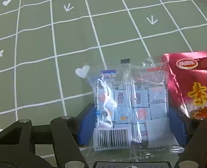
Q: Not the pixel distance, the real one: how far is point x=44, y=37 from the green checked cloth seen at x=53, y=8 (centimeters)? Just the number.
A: 5.0
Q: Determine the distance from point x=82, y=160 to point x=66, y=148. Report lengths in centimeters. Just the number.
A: 1.0
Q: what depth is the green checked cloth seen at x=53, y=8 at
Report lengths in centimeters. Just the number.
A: 23.4
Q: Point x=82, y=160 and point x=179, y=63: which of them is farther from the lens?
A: point x=179, y=63
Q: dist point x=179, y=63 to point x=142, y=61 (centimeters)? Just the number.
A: 3.9
